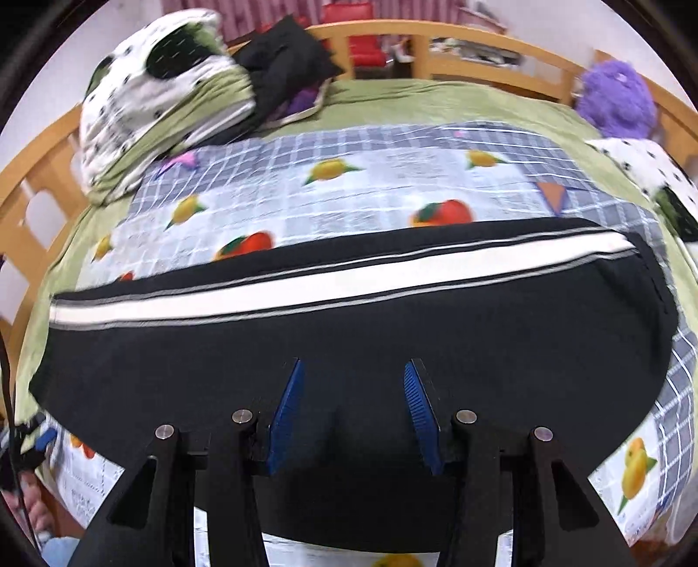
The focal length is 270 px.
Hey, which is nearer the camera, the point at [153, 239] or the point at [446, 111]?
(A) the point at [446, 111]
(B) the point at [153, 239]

B

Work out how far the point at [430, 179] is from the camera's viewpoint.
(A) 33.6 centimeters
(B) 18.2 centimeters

A

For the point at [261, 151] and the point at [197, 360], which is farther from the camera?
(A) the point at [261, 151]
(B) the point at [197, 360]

A

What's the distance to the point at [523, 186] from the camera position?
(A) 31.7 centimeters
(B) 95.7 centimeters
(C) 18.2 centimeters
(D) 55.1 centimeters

A

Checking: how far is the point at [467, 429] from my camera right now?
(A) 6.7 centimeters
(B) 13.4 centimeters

A

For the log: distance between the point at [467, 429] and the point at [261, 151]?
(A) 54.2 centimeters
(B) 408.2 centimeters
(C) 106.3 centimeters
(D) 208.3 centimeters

A

